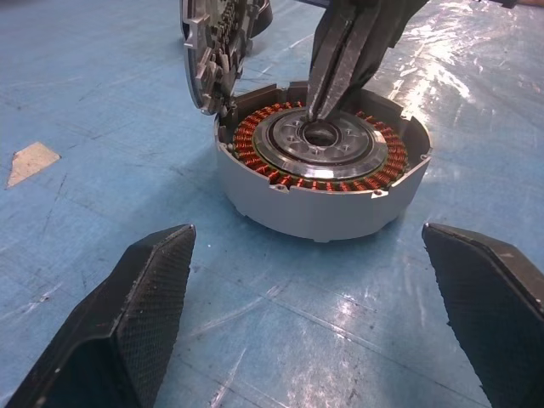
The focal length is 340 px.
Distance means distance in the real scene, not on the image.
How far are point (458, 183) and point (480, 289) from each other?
0.357 ft

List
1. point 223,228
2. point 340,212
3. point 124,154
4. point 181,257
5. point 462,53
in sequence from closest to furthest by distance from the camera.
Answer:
1. point 181,257
2. point 340,212
3. point 223,228
4. point 124,154
5. point 462,53

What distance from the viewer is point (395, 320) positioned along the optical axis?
11.4 centimetres

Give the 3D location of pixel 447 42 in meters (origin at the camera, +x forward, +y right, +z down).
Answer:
(0.336, 0.177, -0.167)

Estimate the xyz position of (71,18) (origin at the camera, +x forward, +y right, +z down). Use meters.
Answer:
(0.348, -0.212, -0.199)

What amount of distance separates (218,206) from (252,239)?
2.5cm

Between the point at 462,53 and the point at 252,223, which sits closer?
the point at 252,223

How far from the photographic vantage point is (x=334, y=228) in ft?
0.399

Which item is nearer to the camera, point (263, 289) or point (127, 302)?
point (127, 302)

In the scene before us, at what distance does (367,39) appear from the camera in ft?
0.464

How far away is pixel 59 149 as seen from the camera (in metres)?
0.176

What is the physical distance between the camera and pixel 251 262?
5.09 inches

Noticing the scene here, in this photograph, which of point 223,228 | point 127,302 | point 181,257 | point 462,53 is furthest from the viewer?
point 462,53

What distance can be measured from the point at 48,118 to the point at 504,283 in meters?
0.234

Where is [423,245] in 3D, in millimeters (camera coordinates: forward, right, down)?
(138, 62, 16)

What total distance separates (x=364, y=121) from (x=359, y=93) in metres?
0.019

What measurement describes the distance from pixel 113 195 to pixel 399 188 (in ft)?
0.403

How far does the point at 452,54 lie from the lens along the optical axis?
309 millimetres

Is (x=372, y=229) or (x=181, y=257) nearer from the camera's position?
(x=181, y=257)

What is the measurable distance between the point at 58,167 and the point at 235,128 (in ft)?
0.300

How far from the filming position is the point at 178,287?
9.3cm

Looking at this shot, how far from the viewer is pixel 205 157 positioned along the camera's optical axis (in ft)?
0.578

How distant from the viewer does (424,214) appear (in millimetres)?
151
